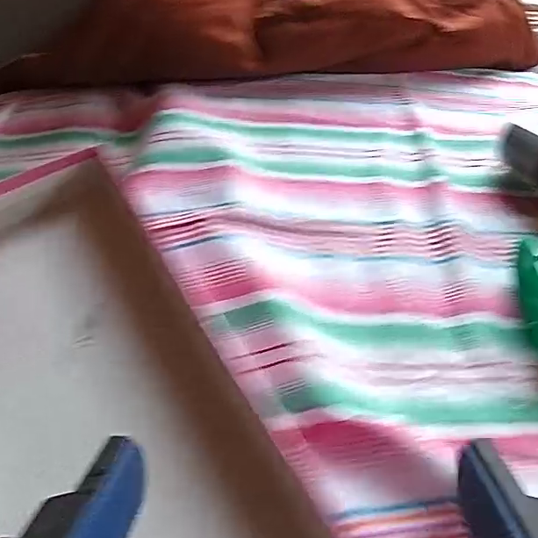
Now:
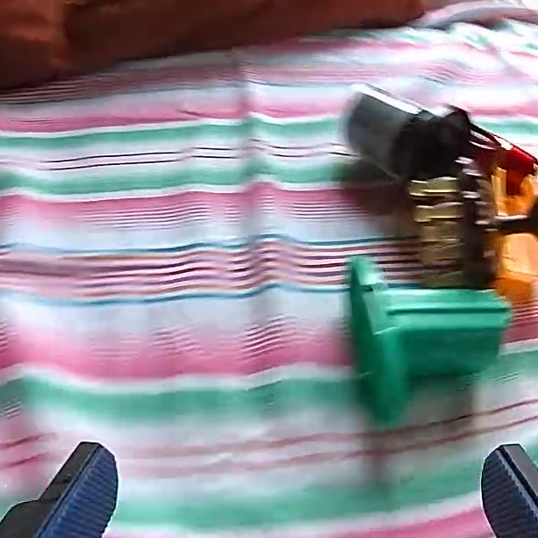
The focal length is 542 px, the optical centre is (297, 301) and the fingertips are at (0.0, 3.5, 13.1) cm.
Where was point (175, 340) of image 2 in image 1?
[387, 288]
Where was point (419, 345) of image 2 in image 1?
out of view
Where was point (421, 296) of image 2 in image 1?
out of view
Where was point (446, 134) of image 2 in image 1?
out of view
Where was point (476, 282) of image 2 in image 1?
out of view
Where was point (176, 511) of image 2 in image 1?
[404, 407]
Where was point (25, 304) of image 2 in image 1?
[260, 248]
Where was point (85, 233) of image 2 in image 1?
[297, 203]
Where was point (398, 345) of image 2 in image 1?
out of view
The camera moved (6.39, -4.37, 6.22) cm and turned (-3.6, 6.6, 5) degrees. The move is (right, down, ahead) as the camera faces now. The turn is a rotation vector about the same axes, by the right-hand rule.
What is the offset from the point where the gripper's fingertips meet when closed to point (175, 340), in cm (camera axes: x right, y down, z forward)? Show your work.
Same point in image 1: (387, 288)
Lens distortion: small
Without the rotation = (387, 288) rotated by (3.6, -6.6, -5) degrees = (321, 249)
Shift in x = 321 - 175 = 146 px
Pixels from centre = 321 - 297 = 24 px
Depth = (focal length * move right - pixels from centre * move ahead) / shift = (542 * 6.39 - 24 * 6.22) / 146 = (3463.38 - 149.28) / 146 = 3314.1 / 146 = 22.7 cm
Right of the camera = (x - centre x) * depth / focal length = (175 - 297) * 22.7 / 542 = -5.1 cm
Down from the camera = (y - centre y) * depth / focal length = (340 - 301) * 22.7 / 542 = 1.6 cm
Offset = (right, down, depth) - fingertips = (-5.1, 1.6, 22.7) - (0.0, 3.5, 13.1) = (-5.1, -1.9, 9.6) cm
Would closing now pinch that exact spot? no
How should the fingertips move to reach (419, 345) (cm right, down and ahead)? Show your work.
Same point in image 1: out of view, so can't triangulate
Depth by eye: about 19.9 cm
Right of the camera = (x - centre x) * depth / focal length = (419 - 297) * 19.9 / 542 = 4.5 cm
Down from the camera = (y - centre y) * depth / focal length = (345 - 301) * 19.9 / 542 = 1.6 cm
Offset = (right, down, depth) - fingertips = (4.5, 1.6, 19.9) - (0.0, 3.5, 13.1) = (4.5, -1.9, 6.8) cm
Would closing now pinch that exact spot? no
